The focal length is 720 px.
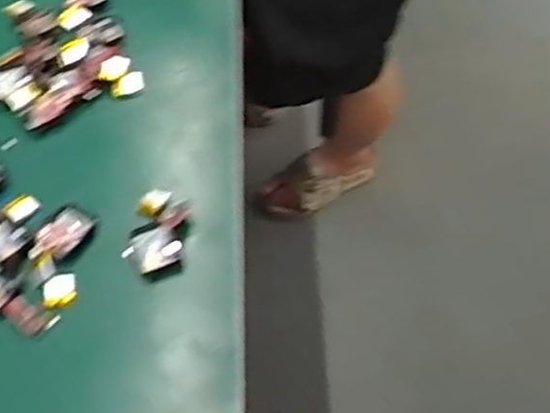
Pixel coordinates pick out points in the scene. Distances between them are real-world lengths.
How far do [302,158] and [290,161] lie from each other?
0.049 m

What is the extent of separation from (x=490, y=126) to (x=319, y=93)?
32.46 inches

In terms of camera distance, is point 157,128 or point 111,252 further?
point 157,128

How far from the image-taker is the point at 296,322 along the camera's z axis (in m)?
1.263

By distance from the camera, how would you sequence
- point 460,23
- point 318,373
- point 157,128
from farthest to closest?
point 460,23, point 318,373, point 157,128

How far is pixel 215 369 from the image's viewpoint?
0.511m

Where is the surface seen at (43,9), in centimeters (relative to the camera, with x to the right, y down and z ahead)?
(-23.0, -19.6, 70.1)

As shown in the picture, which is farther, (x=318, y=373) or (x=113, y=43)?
(x=318, y=373)

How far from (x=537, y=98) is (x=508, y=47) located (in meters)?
0.138

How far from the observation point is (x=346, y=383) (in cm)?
134.8

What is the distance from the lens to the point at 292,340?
1248 millimetres

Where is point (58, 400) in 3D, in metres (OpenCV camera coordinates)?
(-0.153, 0.137, 0.498)

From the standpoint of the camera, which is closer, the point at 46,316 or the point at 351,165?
the point at 46,316

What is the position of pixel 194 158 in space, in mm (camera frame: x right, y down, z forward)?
(-68, -40, 598)

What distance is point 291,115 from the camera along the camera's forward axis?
133.3cm

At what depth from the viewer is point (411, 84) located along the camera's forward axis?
170.8cm

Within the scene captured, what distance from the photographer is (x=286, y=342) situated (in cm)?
124.2

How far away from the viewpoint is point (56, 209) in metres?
0.577

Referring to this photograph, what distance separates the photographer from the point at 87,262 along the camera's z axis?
55.1 centimetres

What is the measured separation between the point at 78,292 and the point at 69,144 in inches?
5.73

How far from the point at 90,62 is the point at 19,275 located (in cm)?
21.9

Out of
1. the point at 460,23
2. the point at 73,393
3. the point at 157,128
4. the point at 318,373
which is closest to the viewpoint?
the point at 73,393

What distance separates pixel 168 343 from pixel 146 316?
0.090ft
